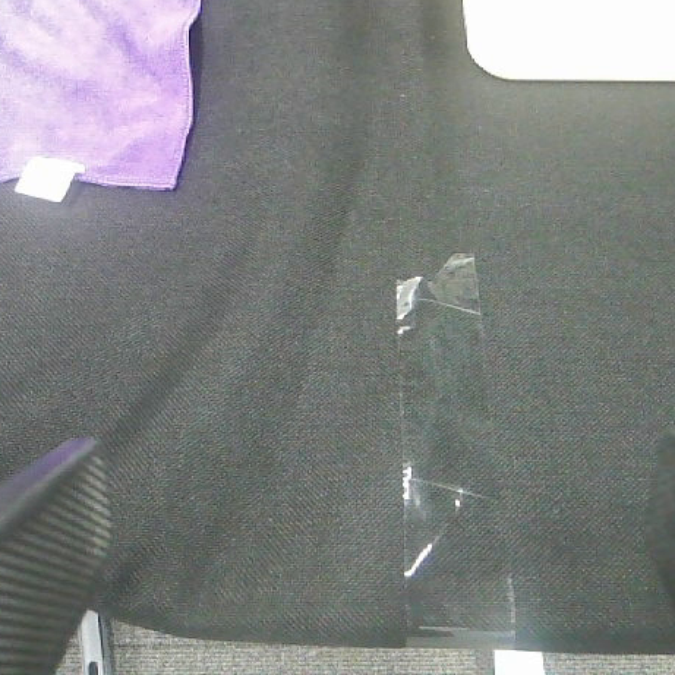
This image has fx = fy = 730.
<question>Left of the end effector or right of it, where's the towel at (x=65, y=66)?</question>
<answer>left</answer>
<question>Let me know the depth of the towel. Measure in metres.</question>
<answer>0.469 m</answer>
